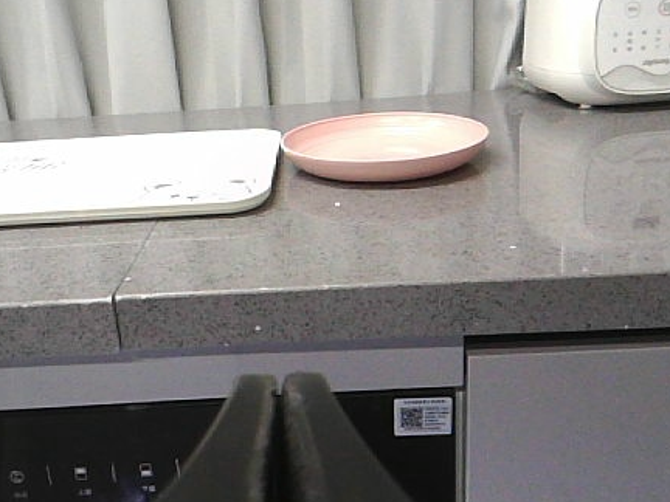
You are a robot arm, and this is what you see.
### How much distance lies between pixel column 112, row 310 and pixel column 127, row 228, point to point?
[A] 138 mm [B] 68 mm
A

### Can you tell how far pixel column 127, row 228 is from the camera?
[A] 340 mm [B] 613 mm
B

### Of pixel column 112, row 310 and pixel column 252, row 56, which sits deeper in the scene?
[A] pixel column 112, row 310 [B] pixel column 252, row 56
B

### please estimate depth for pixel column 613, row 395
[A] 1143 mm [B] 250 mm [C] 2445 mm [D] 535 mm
D

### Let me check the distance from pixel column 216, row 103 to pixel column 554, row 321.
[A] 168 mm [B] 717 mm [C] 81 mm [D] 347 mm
B

